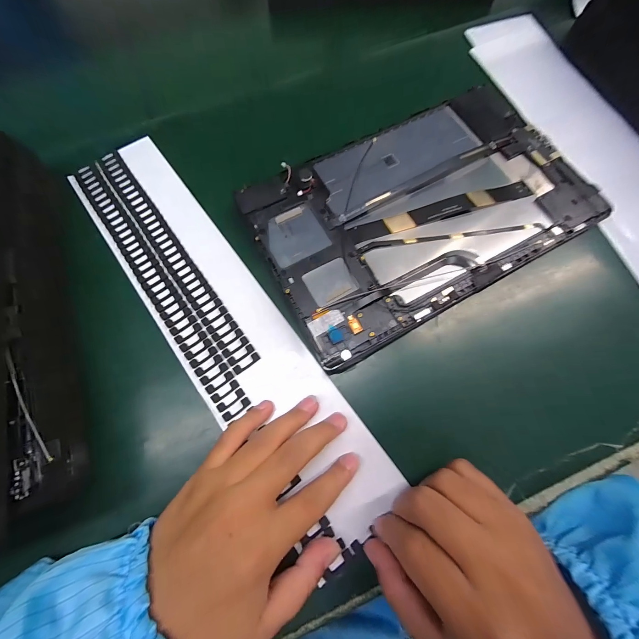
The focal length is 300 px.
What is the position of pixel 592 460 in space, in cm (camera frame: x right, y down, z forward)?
(16.6, 8.6, 18.1)

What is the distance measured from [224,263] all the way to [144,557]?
0.176 m

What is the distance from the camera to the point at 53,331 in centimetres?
18.5

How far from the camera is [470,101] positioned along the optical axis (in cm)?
24.7

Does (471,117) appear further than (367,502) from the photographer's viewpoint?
Yes

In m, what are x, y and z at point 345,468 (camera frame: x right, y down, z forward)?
(0.015, 0.087, 0.174)

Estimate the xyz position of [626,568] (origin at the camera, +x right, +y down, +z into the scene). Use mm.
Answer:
(139, 113, 134)

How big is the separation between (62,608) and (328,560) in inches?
4.67

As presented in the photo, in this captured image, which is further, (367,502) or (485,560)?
(367,502)

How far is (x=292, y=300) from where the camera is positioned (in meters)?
0.198

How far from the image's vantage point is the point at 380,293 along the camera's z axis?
0.197 meters

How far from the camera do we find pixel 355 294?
198mm

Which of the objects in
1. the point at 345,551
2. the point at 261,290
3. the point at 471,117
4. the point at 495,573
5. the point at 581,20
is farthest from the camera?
the point at 581,20

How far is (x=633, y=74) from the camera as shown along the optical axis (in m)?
0.247

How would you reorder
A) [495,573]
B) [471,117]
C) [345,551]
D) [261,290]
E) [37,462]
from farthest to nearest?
[471,117], [261,290], [345,551], [37,462], [495,573]

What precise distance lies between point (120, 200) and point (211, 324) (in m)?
0.133

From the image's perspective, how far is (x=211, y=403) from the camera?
192 millimetres

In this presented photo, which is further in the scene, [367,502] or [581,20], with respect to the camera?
[581,20]

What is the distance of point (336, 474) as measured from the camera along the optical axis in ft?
0.554

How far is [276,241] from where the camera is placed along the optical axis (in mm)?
213

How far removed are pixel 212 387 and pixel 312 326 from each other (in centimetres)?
7.8

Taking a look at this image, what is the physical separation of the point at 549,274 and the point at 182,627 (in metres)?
0.340

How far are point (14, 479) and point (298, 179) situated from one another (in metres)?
0.237
